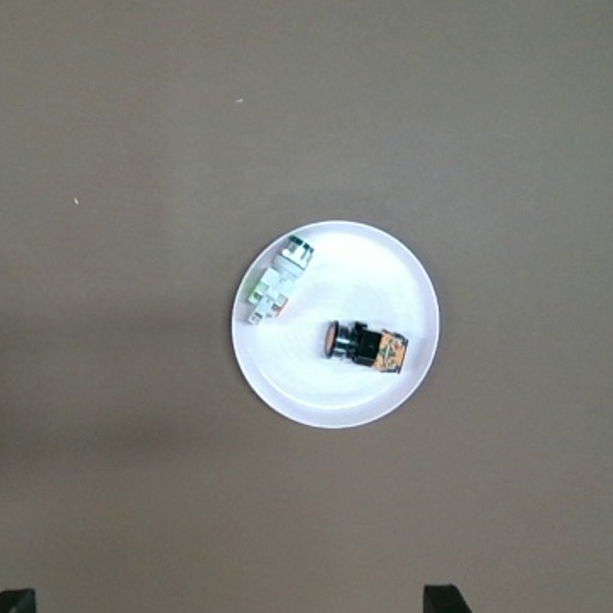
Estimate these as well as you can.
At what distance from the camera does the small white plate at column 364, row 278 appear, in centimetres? 58.9 centimetres
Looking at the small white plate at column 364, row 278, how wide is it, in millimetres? 183 millimetres
